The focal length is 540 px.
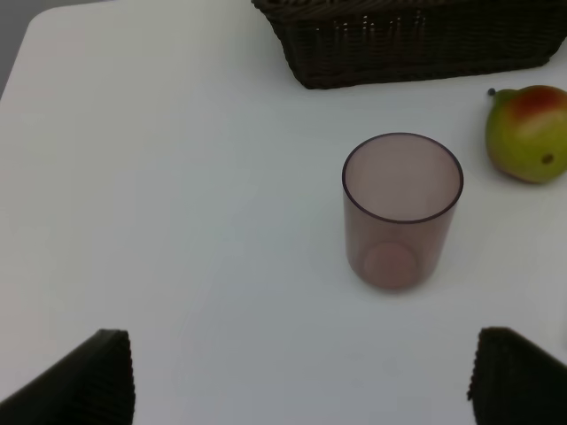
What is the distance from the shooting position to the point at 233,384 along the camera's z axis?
32.9cm

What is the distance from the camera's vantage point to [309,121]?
45.4cm

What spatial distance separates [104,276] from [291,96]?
218 millimetres

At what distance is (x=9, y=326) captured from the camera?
364 millimetres

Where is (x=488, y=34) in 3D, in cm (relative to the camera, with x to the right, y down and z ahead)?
(15.0, -13.6, 40.8)

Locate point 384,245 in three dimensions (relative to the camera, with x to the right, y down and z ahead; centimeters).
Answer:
(5.4, 1.7, 30.3)

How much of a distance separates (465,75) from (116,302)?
331mm

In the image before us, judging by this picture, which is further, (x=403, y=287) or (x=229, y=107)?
(x=229, y=107)

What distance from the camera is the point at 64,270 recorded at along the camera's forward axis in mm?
387

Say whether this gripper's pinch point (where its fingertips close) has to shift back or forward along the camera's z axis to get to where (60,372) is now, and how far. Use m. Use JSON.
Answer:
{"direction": "back", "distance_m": 0.026}

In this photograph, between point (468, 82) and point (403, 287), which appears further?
point (468, 82)

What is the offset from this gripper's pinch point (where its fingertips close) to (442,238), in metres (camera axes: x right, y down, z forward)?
(0.086, -0.017, 0.187)

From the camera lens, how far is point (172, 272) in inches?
14.99

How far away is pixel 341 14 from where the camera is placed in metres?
0.377

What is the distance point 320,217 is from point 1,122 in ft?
0.973

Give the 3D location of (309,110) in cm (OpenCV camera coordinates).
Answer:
(1.8, -9.1, 46.2)

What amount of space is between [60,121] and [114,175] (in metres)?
0.085

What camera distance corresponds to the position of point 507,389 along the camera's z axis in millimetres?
106

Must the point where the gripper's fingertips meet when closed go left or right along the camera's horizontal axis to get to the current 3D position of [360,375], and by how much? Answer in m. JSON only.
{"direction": "right", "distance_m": 0.040}

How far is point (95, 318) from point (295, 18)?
24.7cm

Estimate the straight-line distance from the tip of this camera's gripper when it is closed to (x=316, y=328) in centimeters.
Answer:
22.6

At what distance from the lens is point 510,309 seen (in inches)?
13.30

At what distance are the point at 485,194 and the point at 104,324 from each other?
28.1 cm

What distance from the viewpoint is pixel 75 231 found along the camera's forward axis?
15.99 inches
